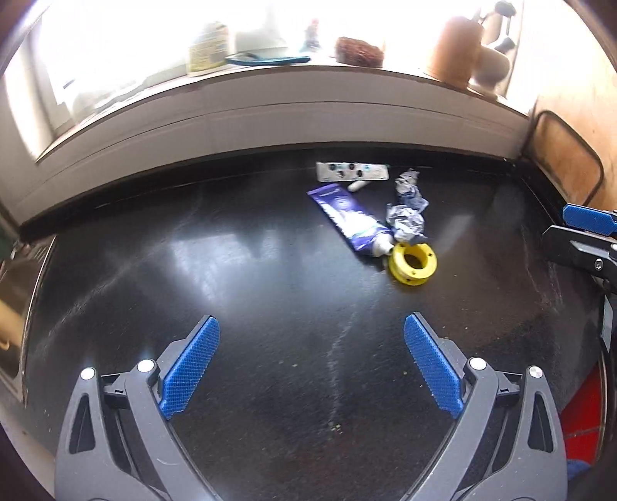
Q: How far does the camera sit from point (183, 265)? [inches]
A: Point (183, 265) sits about 10.8 in away.
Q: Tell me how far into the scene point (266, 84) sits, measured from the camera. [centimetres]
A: 27.3 cm, roughly.
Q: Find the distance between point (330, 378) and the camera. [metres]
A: Roughly 0.202 m from the viewpoint.
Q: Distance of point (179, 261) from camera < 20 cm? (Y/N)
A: N.
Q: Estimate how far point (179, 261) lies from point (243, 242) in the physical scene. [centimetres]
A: Around 9.1 cm, point to point.
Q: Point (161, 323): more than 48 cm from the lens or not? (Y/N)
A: N.
